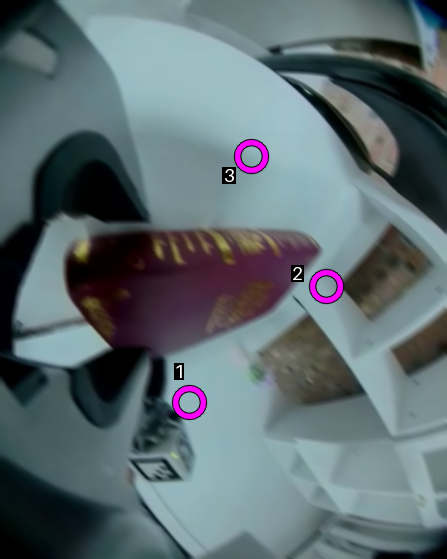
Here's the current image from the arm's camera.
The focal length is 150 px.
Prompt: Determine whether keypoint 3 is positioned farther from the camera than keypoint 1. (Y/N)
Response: N

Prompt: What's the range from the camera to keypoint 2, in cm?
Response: 38.9 cm

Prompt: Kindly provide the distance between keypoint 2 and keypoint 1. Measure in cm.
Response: 85.3 cm

